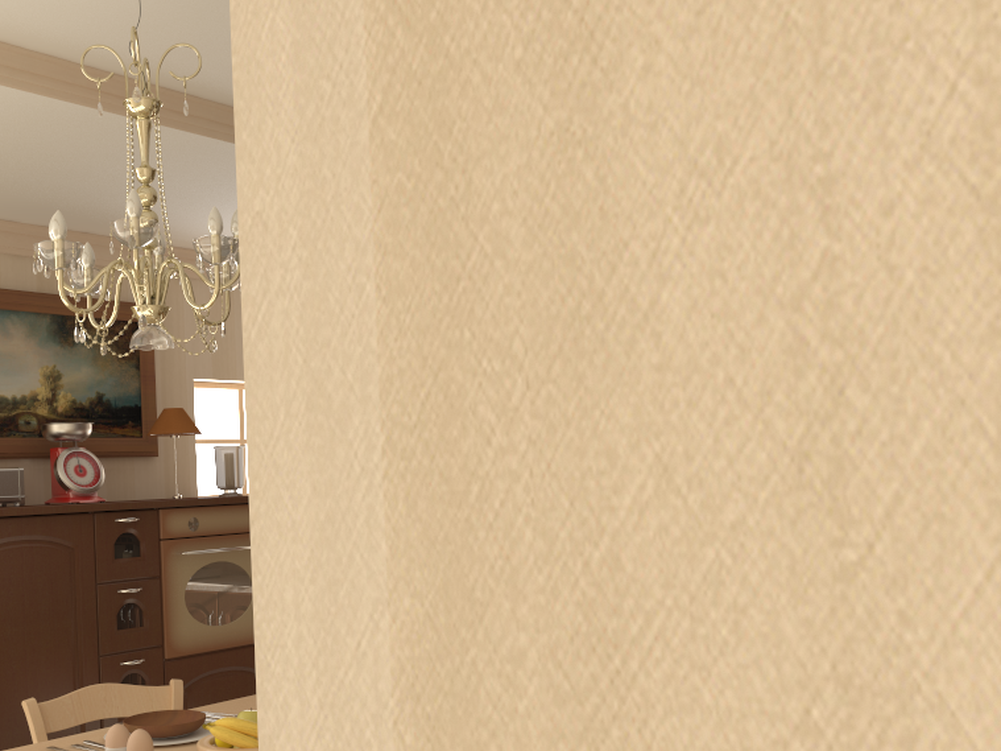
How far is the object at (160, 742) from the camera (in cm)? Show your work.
Opposite edges: (103, 740), (203, 735)
Actual size ≈ 25.2 cm
Size in the image = sqrt((203 - 103)^2 + (740 - 735)^2) = 100 px
Focal length ≈ 1170 px
Depth = focal length * actual size / size in the image = 1170 * 25.2 / 100 = 294.8 cm
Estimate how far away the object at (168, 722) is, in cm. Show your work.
Opposite edges: (122, 722), (205, 716)
Actual size ≈ 20.8 cm
Size in the image = sqrt((205 - 122)^2 + (722 - 716)^2) = 83 px
Depth = focal length * actual size / size in the image = 1170 * 20.8 / 83 = 293.2 cm
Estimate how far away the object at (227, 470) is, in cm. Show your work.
Opposite edges: (229, 445), (229, 494)
Actual size ≈ 21.8 cm
Size in the image = 494 - 445 = 49 px
Depth = focal length * actual size / size in the image = 1170 * 21.8 / 49 = 520.5 cm
